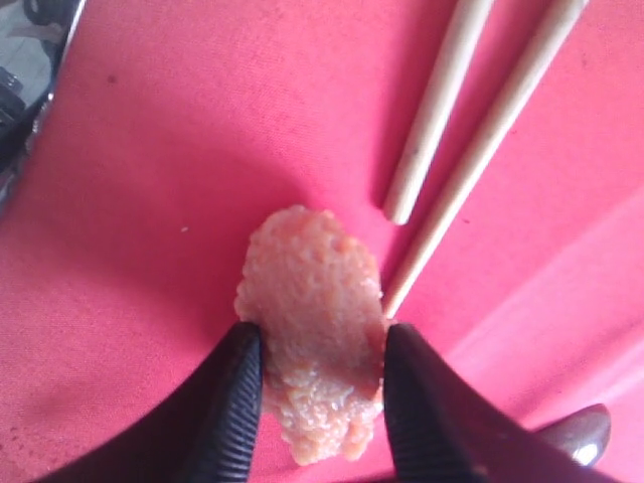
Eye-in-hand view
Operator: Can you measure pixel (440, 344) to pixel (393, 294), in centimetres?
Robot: 3cm
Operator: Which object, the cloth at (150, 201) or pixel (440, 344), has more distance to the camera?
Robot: pixel (440, 344)
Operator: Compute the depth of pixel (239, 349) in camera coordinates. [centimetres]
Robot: 10cm
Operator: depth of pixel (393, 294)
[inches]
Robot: 5in
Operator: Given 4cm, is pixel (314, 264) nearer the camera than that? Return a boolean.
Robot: false
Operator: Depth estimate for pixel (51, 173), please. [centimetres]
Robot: 10cm
